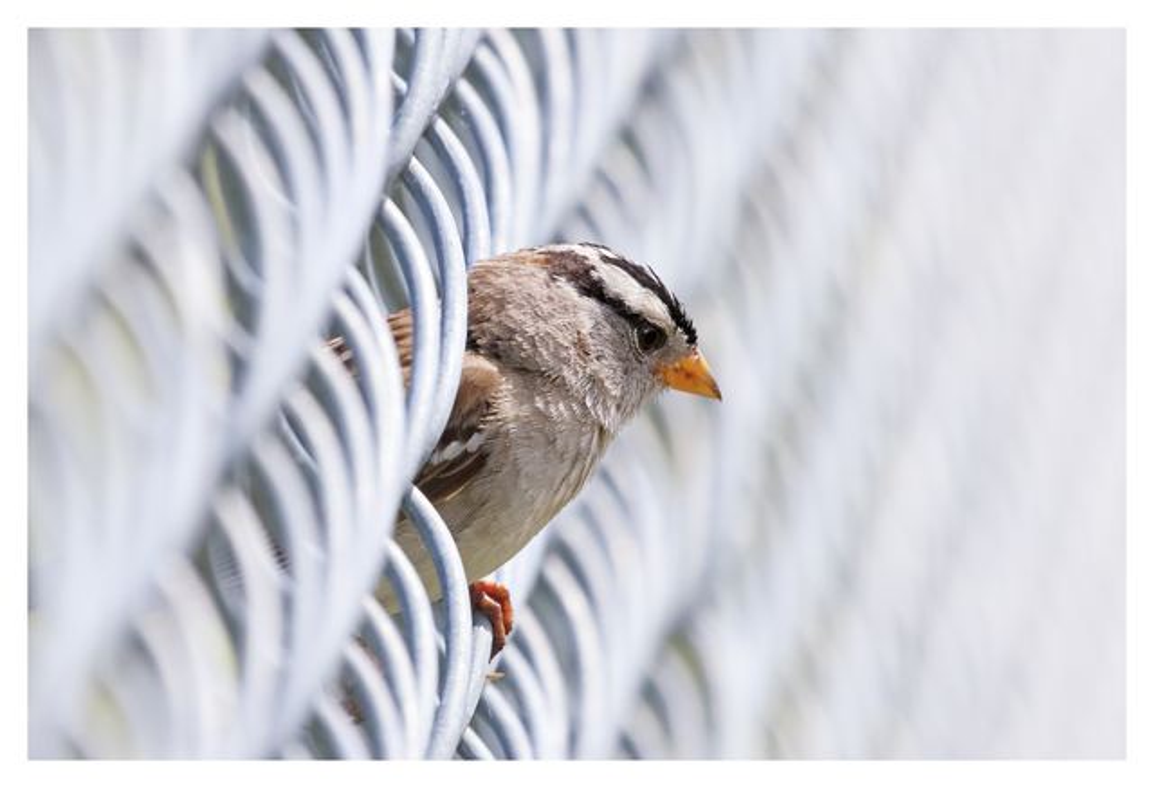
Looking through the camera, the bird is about 27.0 cm away.
